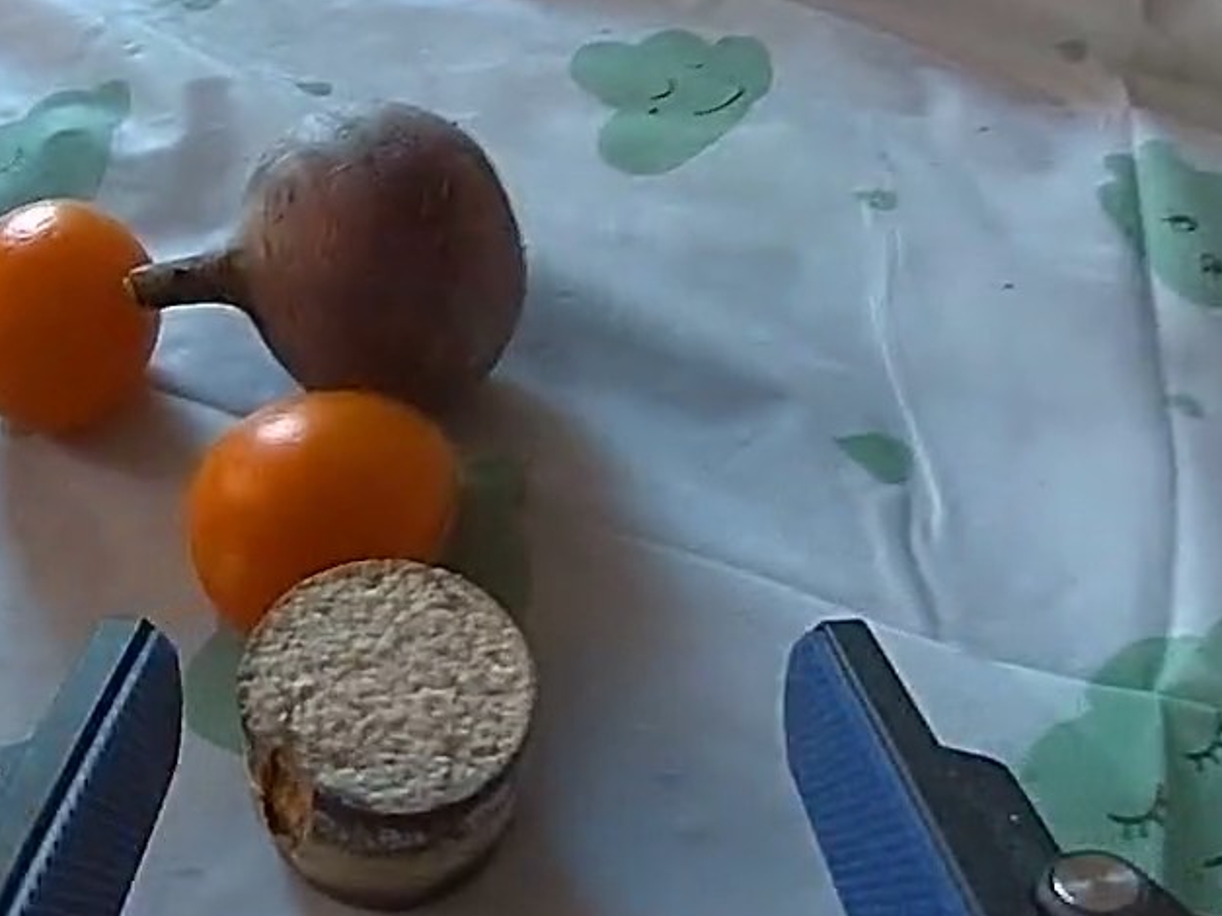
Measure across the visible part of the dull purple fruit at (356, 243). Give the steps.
True size: about 4.4 cm
Opposite edges: (248, 188), (516, 324)
Apparent size = sqrt((516 - 248)^2 + (324 - 188)^2) = 301 px
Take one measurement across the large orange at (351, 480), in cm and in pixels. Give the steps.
True size: about 3.6 cm
Opposite edges: (190, 543), (447, 444)
Apparent size = sqrt((447 - 190)^2 + (543 - 444)^2) = 275 px
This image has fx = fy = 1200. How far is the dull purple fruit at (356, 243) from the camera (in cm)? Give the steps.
Distance from the camera = focal length * true size / apparent size = 1200 * 4.4 / 301 = 17.5 cm
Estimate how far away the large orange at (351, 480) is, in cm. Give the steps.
Distance from the camera = focal length * true size / apparent size = 1200 * 3.6 / 275 = 15.7 cm
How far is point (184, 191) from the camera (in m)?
0.232
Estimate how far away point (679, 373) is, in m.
0.199
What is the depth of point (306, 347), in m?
0.172
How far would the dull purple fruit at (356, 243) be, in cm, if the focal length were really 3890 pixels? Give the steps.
Distance from the camera = focal length * true size / apparent size = 3890 * 4.4 / 301 = 56.9 cm
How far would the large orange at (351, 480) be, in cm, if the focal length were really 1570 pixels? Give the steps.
Distance from the camera = focal length * true size / apparent size = 1570 * 3.6 / 275 = 20.6 cm
